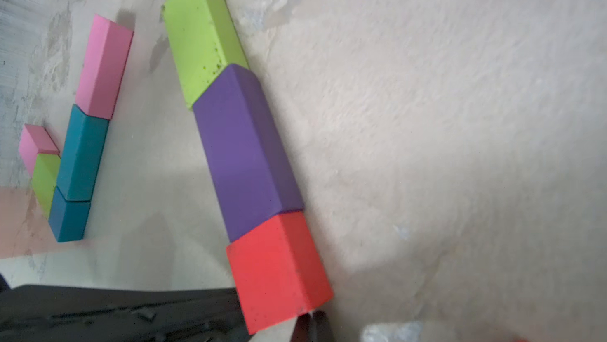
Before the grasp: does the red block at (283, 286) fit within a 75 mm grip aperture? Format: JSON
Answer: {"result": true}
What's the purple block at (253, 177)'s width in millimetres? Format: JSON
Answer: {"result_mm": 31}
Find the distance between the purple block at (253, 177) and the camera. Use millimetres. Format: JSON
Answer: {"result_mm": 101}
